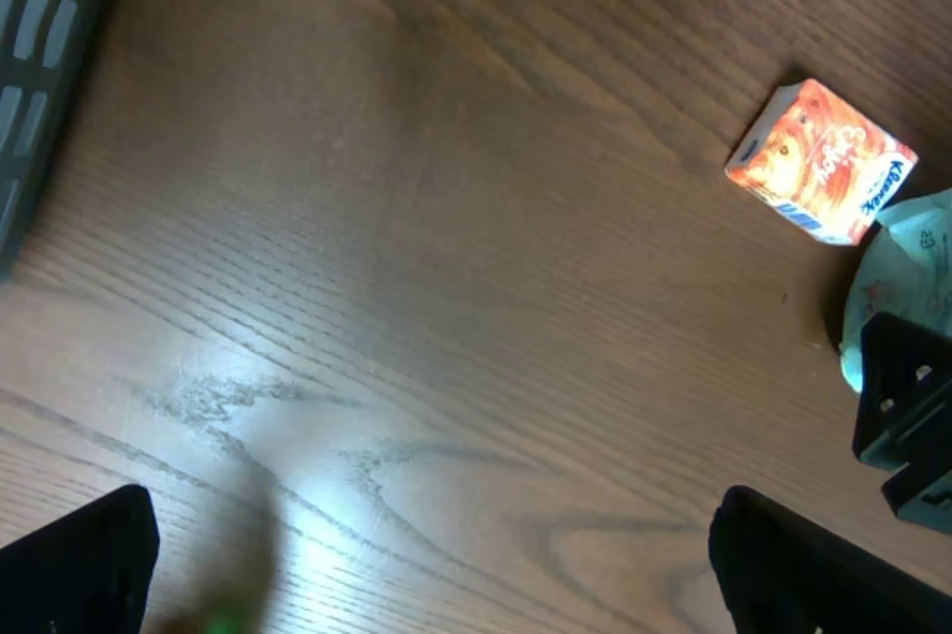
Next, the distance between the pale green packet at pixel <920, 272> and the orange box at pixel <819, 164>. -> About 86 mm
